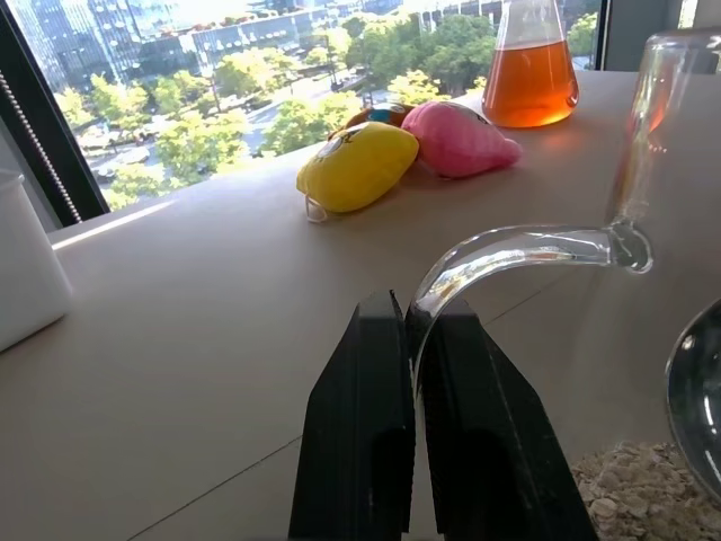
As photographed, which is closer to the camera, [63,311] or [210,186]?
[63,311]

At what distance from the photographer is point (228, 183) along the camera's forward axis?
474 mm

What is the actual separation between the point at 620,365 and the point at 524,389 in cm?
11.2

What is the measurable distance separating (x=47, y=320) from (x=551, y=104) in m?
0.454

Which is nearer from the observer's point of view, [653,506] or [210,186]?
[653,506]

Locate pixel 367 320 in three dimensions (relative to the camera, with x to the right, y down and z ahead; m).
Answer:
(0.001, 0.009, 0.079)

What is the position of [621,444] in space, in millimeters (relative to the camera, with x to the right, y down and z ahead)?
(80, 54, 137)

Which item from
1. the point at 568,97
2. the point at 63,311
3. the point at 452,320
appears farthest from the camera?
the point at 568,97

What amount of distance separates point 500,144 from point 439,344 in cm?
31.6

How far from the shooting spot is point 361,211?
347 millimetres

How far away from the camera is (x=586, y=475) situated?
5.18 inches

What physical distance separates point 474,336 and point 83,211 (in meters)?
0.666

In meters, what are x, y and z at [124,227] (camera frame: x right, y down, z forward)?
(-0.229, -0.042, 0.422)

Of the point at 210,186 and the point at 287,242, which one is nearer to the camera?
the point at 287,242

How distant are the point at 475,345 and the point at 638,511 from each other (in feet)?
0.300

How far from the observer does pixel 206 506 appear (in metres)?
0.150

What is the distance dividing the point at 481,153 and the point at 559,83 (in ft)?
0.490

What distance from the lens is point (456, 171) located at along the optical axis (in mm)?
350

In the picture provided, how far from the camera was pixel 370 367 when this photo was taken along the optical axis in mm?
69

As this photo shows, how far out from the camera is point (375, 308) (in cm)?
8.2

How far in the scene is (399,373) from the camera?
0.224 feet

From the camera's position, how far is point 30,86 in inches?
20.76

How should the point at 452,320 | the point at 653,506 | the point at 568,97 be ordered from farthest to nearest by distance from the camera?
the point at 568,97 > the point at 653,506 > the point at 452,320
